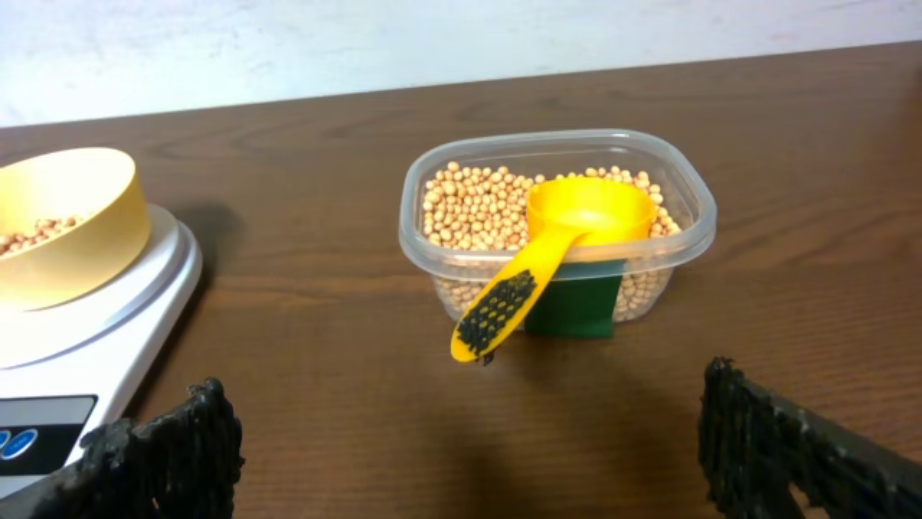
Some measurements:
Q: Would moving the gripper 30 centimeters in its pointing direction leave it still before the yellow scoop seen at 587,211? Answer yes or no.
A: no
Q: How far ahead of your fingertips is the scale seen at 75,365, counting only the way the gripper faces in centimetres?
A: 13.0
Q: 60 centimeters forward along the gripper axis — would that still leave it short of the bowl seen at 75,182? Answer yes or no.
A: no
Q: For the bowl seen at 75,182, what's the left/right correction for the gripper in centimetres? Use signs: + is right.
A: -25.7
